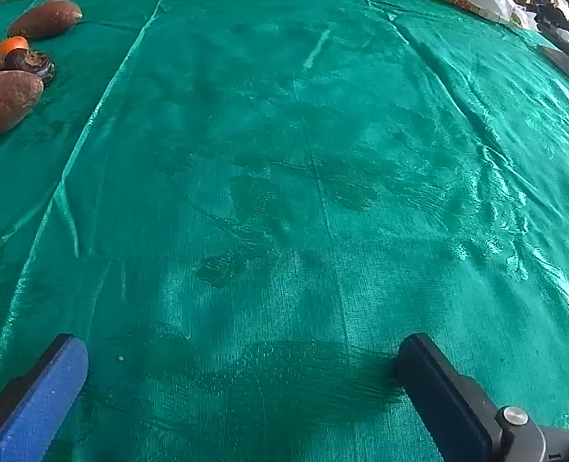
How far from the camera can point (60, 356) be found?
8.3cm

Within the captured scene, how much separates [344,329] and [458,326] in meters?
0.045

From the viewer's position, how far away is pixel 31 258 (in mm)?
122

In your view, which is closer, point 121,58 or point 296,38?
point 121,58

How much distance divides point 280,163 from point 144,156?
65 millimetres

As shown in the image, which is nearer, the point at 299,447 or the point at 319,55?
the point at 299,447

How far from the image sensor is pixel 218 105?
0.194 m

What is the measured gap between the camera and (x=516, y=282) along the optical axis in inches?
5.42

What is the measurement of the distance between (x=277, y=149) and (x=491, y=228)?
0.111 metres

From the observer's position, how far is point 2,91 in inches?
5.83

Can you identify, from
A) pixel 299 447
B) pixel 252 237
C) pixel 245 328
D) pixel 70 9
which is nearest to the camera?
pixel 299 447

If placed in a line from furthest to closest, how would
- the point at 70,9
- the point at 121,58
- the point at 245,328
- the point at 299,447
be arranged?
1. the point at 70,9
2. the point at 121,58
3. the point at 245,328
4. the point at 299,447

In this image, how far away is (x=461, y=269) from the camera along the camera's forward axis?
0.139 metres

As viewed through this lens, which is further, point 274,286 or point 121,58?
point 121,58

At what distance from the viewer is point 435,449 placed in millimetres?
95

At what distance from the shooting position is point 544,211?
0.168 metres

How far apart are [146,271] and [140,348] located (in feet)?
0.099

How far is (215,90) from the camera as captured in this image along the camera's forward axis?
0.204 metres

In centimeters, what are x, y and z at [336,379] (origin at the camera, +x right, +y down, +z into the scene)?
(1.7, 4.7, 10.9)

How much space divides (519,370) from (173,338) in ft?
0.425

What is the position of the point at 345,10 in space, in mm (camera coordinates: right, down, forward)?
(70, -227, 328)

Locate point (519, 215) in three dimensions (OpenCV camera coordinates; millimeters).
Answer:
(124, -8, 163)

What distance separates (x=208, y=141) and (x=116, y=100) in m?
0.075
